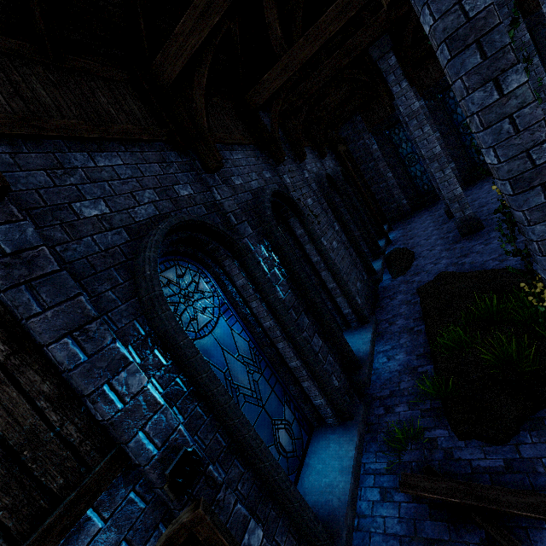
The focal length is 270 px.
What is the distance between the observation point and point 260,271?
4.16 m

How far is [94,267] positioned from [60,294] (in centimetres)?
43

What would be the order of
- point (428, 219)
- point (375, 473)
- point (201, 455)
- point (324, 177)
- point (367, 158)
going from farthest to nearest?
point (367, 158) → point (428, 219) → point (324, 177) → point (375, 473) → point (201, 455)

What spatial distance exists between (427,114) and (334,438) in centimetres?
1758

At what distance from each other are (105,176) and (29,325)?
1.80 meters

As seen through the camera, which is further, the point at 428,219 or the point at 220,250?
the point at 428,219

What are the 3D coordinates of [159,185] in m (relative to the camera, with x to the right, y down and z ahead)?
(-1.51, -1.16, 3.63)

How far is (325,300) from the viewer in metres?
7.12

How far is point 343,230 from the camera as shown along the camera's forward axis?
9.63 metres

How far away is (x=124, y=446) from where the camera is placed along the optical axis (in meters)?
2.19

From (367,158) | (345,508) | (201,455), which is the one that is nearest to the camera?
(201,455)

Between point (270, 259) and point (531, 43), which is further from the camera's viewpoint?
point (531, 43)

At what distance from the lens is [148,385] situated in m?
2.45

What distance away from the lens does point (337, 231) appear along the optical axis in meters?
8.95

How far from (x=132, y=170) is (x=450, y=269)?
29.4 feet

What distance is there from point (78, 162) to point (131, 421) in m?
2.61

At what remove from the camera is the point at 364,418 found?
4609mm

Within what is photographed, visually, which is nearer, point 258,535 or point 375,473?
point 258,535

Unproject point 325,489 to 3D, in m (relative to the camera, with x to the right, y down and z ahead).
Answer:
(0.71, 2.93, 3.70)

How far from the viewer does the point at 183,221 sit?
3326 mm

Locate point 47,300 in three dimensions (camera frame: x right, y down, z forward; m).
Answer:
(-1.75, 0.22, 2.12)

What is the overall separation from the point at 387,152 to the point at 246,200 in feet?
49.8

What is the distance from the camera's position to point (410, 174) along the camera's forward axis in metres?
17.1
